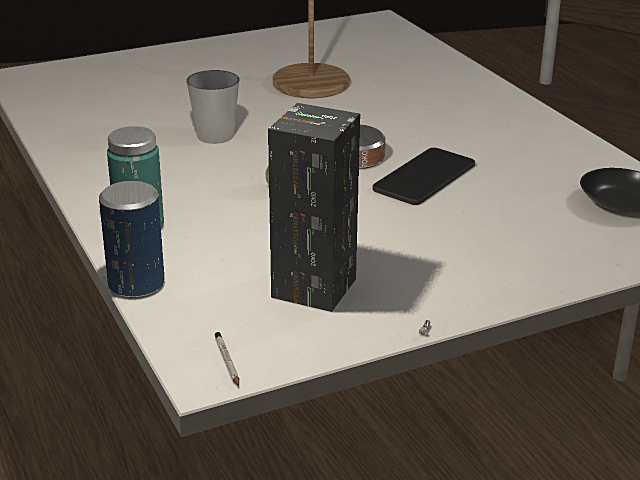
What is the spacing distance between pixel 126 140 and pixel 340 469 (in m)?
0.99

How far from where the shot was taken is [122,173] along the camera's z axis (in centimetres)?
134.9

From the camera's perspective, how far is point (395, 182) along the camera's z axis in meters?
1.51

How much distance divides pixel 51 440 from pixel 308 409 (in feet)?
1.69

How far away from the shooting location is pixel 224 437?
2187 mm

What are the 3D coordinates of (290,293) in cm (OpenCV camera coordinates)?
(-3.4, 6.1, 126.4)

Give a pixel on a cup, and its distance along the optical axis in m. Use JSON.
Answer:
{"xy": [214, 104], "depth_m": 1.598}

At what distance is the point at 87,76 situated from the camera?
1866mm

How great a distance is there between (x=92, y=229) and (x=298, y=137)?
0.38 m

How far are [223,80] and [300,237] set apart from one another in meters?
0.51

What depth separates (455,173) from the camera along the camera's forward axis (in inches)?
60.64

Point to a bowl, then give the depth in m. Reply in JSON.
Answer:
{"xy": [613, 188], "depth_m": 1.512}

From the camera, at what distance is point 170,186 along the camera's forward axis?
4.984 feet

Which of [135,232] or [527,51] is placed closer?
[135,232]

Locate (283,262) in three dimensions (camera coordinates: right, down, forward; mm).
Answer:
(-41, 25, 1247)

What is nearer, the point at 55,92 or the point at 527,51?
the point at 55,92

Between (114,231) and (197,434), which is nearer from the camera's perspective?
(114,231)

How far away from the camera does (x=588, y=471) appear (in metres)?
2.11

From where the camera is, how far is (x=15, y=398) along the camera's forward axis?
2290 mm
